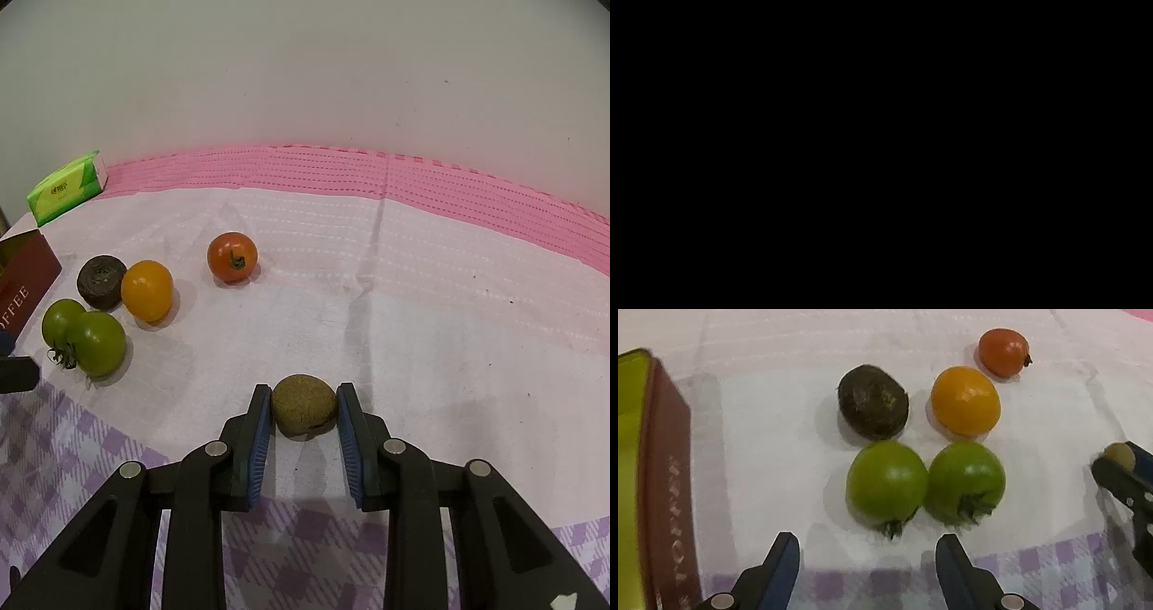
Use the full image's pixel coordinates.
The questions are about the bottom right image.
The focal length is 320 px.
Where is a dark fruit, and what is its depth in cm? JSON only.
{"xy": [874, 401], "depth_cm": 14.9}
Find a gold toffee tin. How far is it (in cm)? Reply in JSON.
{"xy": [668, 468], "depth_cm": 12.7}
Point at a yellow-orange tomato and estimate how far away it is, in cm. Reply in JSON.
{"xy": [964, 401], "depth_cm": 15.1}
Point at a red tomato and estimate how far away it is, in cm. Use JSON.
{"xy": [1003, 351], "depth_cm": 17.6}
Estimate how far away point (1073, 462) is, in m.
0.171
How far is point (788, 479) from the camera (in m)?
0.156
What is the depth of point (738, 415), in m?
0.170
